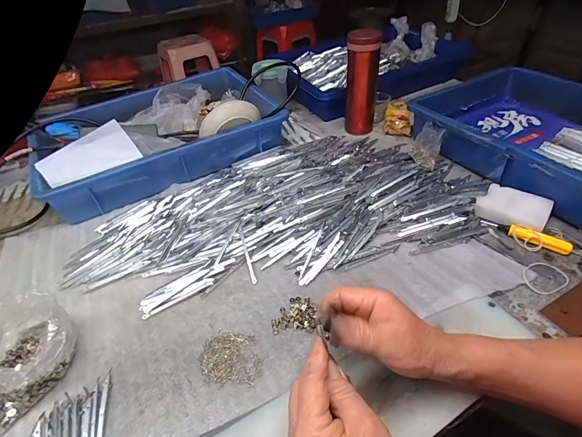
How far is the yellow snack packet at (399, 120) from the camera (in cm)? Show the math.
Edges: (398, 99), (398, 136)
Real size ≈ 7.7 cm
Size in pixels = 136 - 99 = 37 px
Focal length ≈ 340 px
Depth = focal length * real size / size in pixels = 340 * 7.7 / 37 = 70.8 cm
